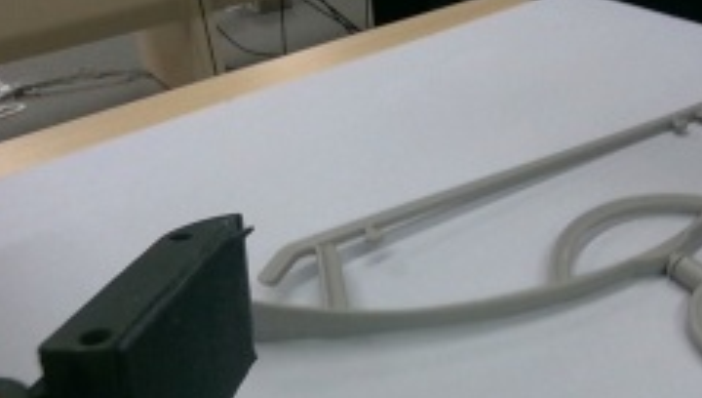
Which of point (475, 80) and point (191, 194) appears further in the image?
point (475, 80)

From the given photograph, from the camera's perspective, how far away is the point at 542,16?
1.979 ft

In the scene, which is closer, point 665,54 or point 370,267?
point 370,267

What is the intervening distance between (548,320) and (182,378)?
0.225 m

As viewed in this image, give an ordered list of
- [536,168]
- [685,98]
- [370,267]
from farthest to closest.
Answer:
[685,98] > [536,168] > [370,267]

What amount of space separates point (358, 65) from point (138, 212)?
0.231 m

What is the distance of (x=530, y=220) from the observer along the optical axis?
1.108ft

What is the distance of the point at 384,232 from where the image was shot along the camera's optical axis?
1.107ft

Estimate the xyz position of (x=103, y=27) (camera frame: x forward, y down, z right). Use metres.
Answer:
(1.669, -0.424, -0.602)

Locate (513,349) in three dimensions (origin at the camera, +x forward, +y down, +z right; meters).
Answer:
(0.264, 0.065, 0.070)

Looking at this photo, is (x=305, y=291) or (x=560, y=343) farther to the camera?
(x=305, y=291)

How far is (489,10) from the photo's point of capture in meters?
0.671

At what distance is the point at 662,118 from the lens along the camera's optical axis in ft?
1.333

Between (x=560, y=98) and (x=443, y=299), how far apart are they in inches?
9.14

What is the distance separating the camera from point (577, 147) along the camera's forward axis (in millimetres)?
384

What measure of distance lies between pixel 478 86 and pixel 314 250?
8.93 inches

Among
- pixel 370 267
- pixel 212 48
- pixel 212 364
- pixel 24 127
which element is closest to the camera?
pixel 212 364

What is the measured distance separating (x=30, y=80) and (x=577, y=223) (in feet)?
7.909

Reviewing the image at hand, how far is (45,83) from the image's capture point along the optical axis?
2338 mm

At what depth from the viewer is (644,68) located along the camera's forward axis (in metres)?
0.484

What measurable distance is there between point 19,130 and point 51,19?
22.68 inches

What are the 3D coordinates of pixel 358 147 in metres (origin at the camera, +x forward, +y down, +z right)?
(0.419, -0.033, 0.006)

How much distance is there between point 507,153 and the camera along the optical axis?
398 mm
